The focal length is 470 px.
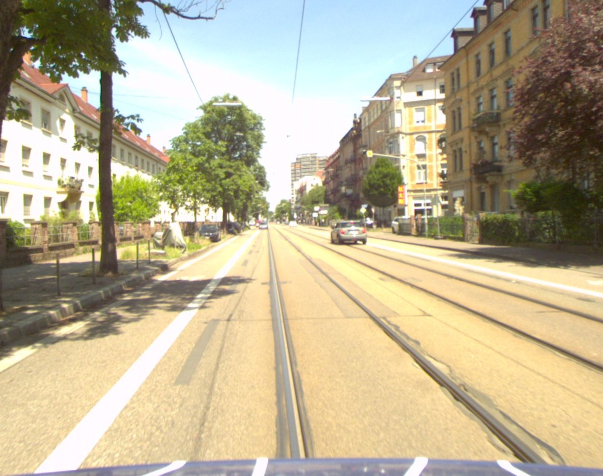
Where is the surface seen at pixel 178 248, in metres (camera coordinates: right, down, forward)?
(-6.06, 0.51, 22.40)

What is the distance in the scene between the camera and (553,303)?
360 inches

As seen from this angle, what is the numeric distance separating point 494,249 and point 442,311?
15.2 metres

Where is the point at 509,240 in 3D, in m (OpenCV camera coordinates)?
(9.44, 0.07, 22.65)

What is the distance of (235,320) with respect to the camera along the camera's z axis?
8039 millimetres

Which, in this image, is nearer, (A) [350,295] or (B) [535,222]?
(A) [350,295]

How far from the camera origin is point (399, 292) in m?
10.6

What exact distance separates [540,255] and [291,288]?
11.3m

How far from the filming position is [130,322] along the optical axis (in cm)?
817

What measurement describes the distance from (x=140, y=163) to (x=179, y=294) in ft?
152

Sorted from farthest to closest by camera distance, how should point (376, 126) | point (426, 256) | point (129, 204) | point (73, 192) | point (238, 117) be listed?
point (376, 126) > point (238, 117) > point (129, 204) > point (73, 192) > point (426, 256)

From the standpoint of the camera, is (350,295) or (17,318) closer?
(17,318)

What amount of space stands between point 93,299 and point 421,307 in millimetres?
6742

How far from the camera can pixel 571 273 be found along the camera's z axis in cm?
1411

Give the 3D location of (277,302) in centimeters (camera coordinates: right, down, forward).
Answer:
(-55, 132, 966)

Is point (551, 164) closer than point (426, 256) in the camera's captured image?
Yes

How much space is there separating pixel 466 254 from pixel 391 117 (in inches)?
1815

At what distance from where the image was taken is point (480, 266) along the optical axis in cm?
1625

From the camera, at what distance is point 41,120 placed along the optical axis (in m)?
29.5

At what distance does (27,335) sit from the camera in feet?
22.5

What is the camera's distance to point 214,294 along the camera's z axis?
36.3 ft

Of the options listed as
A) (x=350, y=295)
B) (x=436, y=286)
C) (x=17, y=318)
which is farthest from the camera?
(x=436, y=286)

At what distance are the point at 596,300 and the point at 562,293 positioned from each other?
2.76 ft
